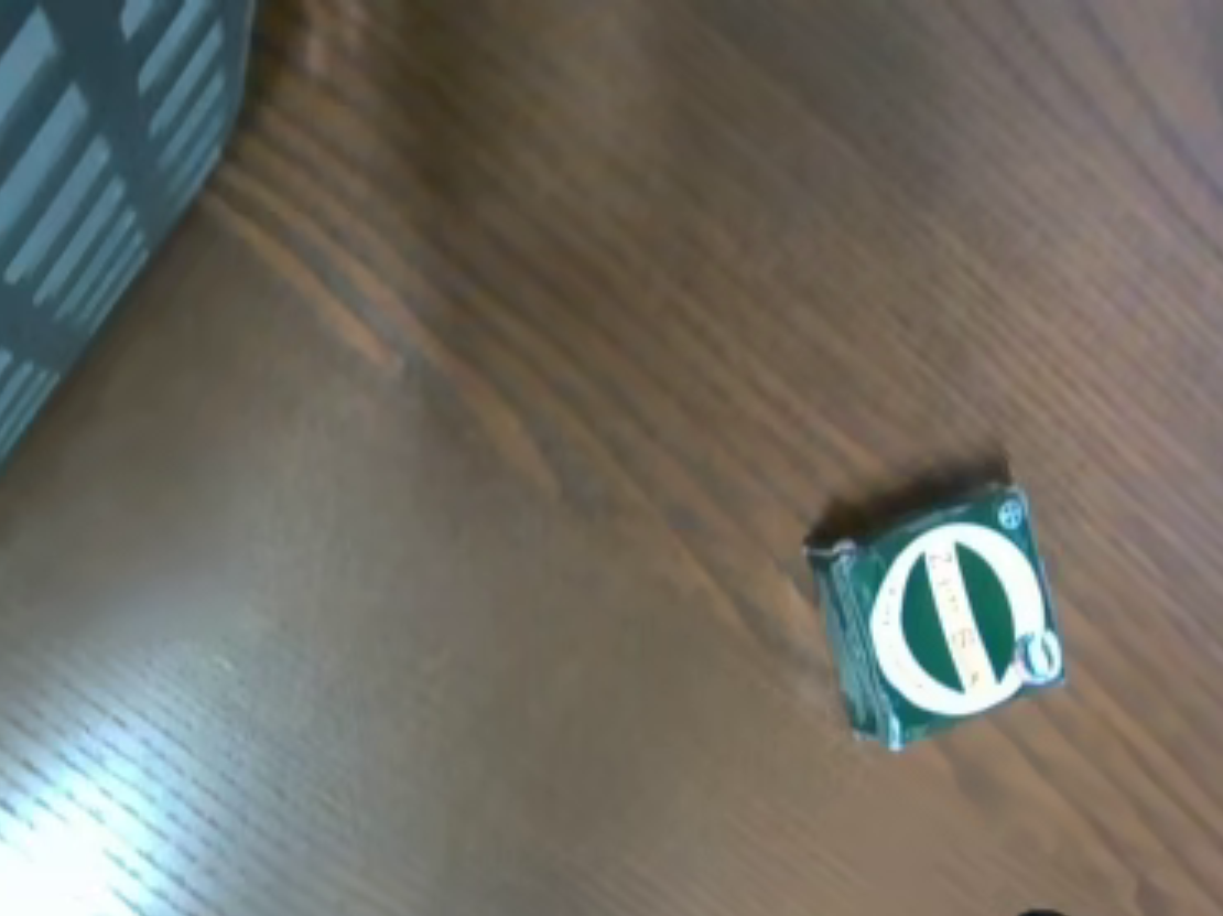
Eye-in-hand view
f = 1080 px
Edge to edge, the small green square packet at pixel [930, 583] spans 3 inches.
